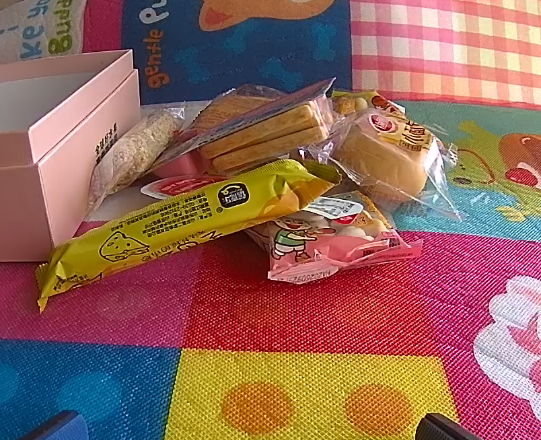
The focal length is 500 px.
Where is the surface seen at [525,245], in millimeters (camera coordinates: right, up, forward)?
(143, -10, 259)

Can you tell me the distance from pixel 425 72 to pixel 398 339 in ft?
0.977

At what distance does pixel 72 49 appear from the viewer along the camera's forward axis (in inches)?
16.73

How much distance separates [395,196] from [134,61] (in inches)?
10.83

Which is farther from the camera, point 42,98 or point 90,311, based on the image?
point 42,98

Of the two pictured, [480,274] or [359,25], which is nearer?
[480,274]

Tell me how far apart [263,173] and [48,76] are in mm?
224

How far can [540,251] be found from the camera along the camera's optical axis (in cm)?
25.5

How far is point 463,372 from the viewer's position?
177 mm

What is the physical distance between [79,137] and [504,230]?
240 mm

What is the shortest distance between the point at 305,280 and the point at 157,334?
67mm

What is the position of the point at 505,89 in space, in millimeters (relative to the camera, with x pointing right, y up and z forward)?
(214, 127, 420)

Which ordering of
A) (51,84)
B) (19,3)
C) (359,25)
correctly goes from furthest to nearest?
(19,3) > (359,25) > (51,84)

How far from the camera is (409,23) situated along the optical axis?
413mm

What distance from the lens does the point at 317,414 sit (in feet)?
0.520

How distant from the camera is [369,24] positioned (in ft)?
1.356

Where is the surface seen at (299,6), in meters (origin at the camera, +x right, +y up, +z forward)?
(0.026, 0.188, 0.415)

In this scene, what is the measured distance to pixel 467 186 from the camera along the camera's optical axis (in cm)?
31.8

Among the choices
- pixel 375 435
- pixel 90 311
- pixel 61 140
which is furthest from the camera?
pixel 61 140

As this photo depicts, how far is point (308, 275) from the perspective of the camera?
21.5 cm

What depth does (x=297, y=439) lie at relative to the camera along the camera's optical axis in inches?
5.88

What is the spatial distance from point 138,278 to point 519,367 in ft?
0.555
